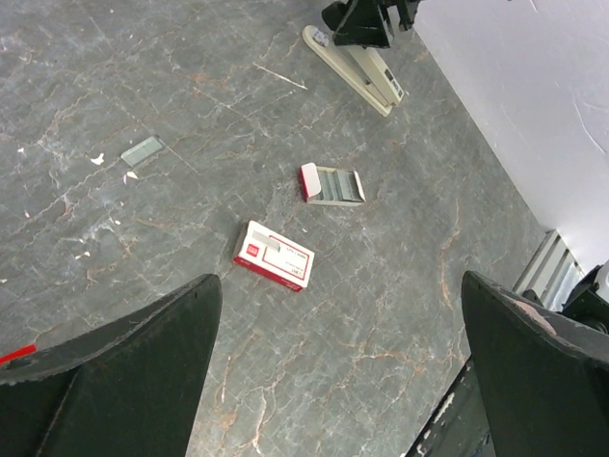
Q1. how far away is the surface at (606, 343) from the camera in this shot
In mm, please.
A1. Approx. 78 millimetres

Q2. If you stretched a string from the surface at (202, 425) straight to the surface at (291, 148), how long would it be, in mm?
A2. Approx. 271 millimetres

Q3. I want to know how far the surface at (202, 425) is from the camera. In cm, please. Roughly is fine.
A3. Approx. 30 centimetres

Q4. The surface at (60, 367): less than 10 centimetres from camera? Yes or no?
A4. Yes

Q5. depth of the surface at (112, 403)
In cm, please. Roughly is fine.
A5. Approx. 8 centimetres

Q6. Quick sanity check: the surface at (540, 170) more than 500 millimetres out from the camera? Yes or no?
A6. Yes

